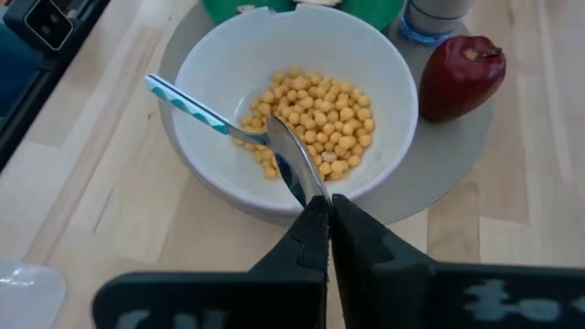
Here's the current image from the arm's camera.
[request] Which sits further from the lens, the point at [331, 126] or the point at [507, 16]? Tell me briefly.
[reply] The point at [507, 16] is the farther one.
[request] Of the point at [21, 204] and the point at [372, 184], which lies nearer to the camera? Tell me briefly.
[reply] The point at [372, 184] is in front.
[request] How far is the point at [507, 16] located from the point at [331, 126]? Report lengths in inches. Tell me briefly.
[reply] It's about 13 in.
